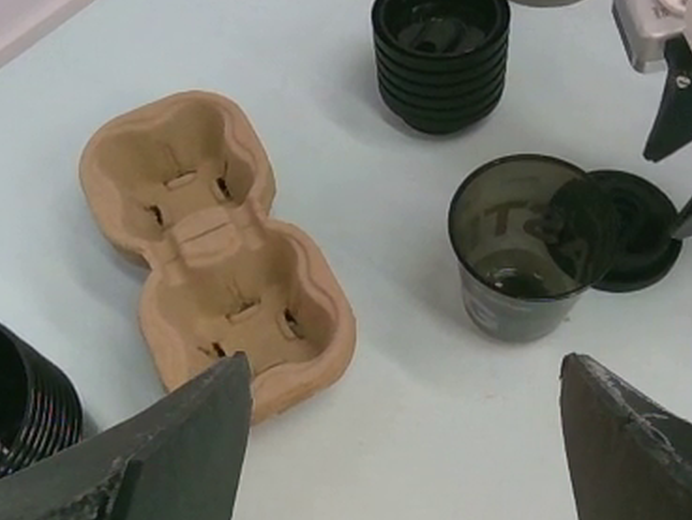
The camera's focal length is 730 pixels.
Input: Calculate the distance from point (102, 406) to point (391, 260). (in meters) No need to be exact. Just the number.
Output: 0.20
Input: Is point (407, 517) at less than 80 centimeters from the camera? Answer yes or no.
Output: yes
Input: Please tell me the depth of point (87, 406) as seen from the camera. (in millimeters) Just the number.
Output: 445
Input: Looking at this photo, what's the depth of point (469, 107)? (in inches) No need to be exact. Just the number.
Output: 19
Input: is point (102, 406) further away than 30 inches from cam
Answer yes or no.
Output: no
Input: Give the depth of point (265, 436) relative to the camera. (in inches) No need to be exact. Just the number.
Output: 17
